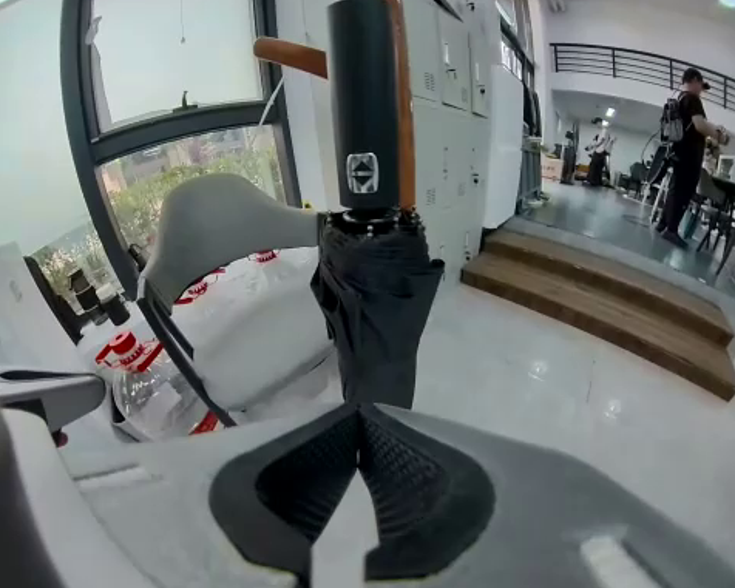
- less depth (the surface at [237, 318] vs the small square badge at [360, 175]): The small square badge at [360, 175]
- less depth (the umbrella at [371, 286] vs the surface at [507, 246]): The umbrella at [371, 286]
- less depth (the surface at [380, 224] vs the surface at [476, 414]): The surface at [380, 224]
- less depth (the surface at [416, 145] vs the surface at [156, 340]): The surface at [156, 340]
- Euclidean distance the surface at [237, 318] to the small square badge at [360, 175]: 0.59 meters
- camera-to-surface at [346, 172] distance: 0.10 meters
